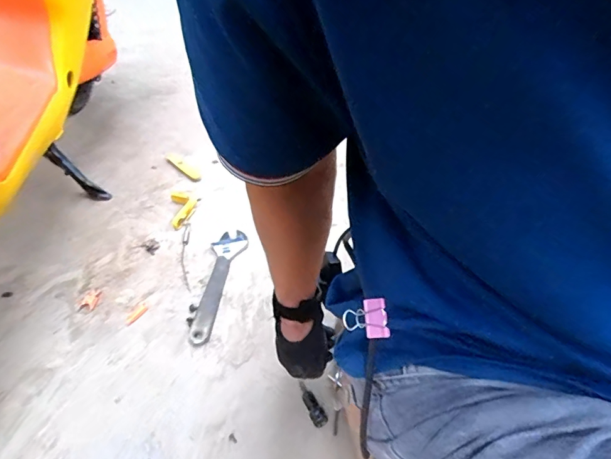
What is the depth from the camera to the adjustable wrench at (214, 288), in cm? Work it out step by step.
Edge pixels: (238, 230), (191, 345)
Physical span parallel to the image plane ~ 24.2 cm
Span in the image = sqrt((238 - 191)**2 + (345 - 230)**2) = 124 px
Focal length ~ 420 px
Depth = focal length * physical span / span in the image = 420 * 24.2 / 124 = 82.0 cm
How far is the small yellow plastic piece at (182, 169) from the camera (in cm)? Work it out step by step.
Edge pixels: (167, 156), (201, 180)
Physical span parallel to the image plane ~ 11.2 cm
Span in the image = sqrt((201 - 167)**2 + (180 - 156)**2) = 42 px
Depth = focal length * physical span / span in the image = 420 * 11.2 / 42 = 112.0 cm
